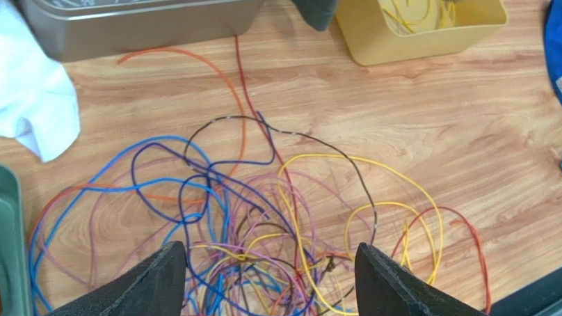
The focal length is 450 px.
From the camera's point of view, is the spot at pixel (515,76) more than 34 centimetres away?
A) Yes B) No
A)
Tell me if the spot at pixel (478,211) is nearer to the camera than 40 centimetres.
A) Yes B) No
B)
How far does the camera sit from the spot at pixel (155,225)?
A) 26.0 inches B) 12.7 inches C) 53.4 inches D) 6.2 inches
B)
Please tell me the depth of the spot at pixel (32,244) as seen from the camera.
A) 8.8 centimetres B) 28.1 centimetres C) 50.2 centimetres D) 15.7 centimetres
B)
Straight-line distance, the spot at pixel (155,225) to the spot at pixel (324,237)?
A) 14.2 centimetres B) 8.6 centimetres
A)
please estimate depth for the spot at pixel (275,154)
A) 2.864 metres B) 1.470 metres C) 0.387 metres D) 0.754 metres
C)
